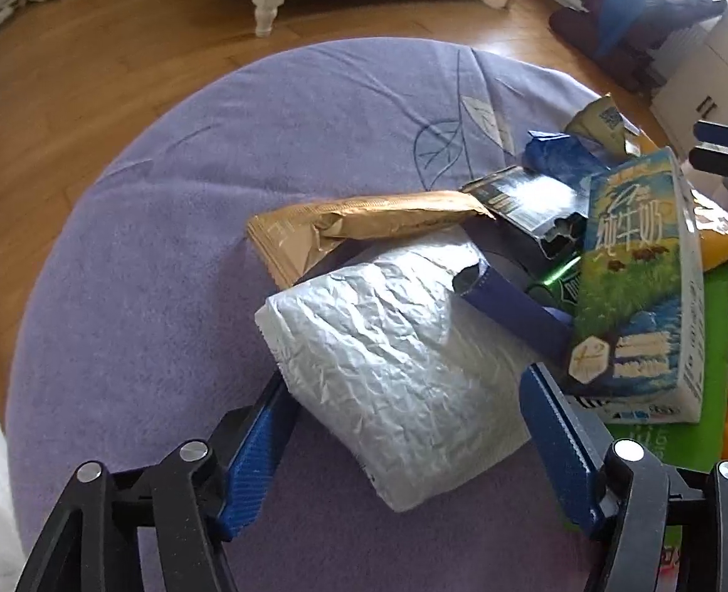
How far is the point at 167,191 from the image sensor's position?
139 mm

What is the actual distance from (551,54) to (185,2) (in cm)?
192.4

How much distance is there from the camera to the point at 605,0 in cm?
152.6

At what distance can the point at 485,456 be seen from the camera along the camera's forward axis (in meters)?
0.114

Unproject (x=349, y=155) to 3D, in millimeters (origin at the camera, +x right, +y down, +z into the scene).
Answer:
(-8, -66, 175)

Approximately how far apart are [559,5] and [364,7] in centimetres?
215.9

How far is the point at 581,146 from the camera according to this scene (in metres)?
0.214

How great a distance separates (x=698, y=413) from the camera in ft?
0.324

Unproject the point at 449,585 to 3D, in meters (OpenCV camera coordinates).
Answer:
(0.028, 0.106, 0.110)

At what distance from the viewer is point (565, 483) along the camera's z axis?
76 mm

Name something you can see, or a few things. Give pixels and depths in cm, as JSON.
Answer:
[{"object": "crinkled silver foil pouch", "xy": [397, 362], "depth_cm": 11.3}]

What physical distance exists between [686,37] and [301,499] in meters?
3.320

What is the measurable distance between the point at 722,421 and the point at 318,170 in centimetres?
20.4

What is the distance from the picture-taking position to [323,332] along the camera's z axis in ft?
0.363

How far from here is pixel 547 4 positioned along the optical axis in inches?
88.53

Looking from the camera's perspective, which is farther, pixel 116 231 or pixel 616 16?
pixel 616 16

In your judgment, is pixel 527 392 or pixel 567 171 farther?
pixel 567 171

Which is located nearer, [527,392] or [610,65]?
[527,392]
